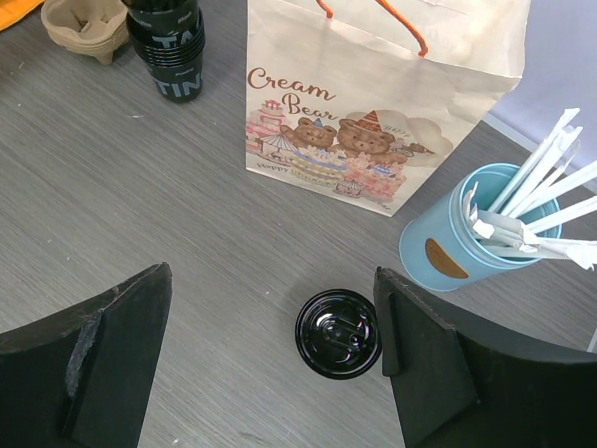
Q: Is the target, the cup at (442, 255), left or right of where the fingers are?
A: right
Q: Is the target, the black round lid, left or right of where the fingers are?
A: right
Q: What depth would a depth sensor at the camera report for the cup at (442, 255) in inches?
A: ~16.6 inches
